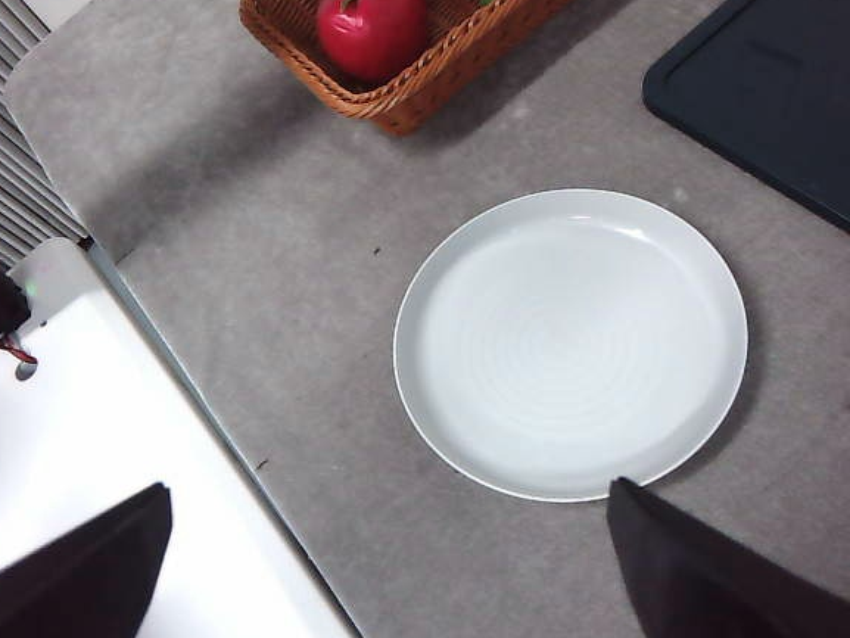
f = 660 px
Question: Right or left: which way would the plate seen at 570,345 need to move to be horizontally centred in the frame?
a: right b: left
Answer: b

Question: Quick check: is the plate seen at 570,345 more than 76 millimeters wide?
a: Yes b: No
Answer: a

